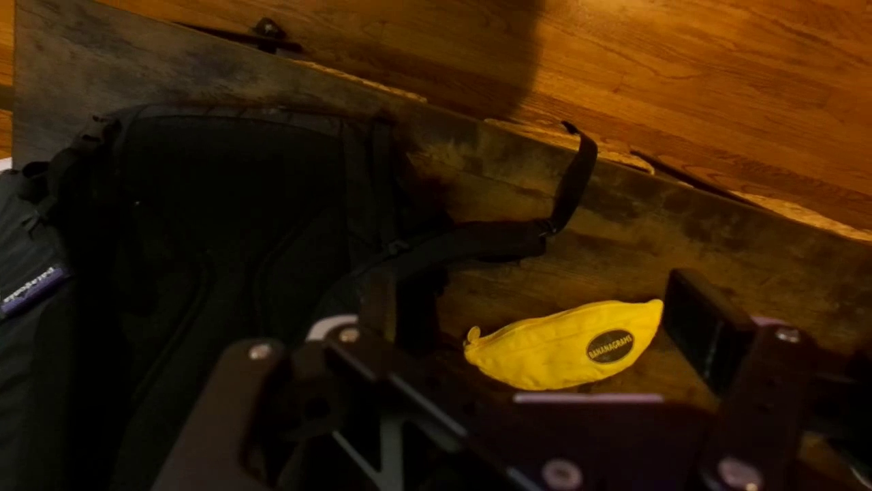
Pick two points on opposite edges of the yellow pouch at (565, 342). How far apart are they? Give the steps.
Actual size ≈ 7.5 cm
Endpoints: (560, 312), (574, 384)
Size in the image = √((574 − 560)² + (384 − 312)²) = 73 px
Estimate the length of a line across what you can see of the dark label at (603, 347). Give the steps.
Actual size ≈ 4.8 cm
Endpoints: (586, 350), (633, 343)
Size in the image = √((633 − 586)² + (350 − 343)²) = 48 px
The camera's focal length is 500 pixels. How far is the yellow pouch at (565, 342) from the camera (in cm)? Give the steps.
Distance = focal length × actual size / size in the image = 500 × 7.5 / 73 = 51.4 cm
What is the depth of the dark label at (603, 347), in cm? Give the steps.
Distance = focal length × actual size / size in the image = 500 × 4.8 / 48 = 50.0 cm
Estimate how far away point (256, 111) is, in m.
0.470
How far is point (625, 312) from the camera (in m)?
0.520
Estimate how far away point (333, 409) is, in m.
0.116
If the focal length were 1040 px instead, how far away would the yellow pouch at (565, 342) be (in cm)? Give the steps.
Distance = focal length × actual size / size in the image = 1040 × 7.5 / 73 = 106.8 cm
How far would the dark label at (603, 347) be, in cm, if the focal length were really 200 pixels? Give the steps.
Distance = focal length × actual size / size in the image = 200 × 4.8 / 48 = 20.0 cm
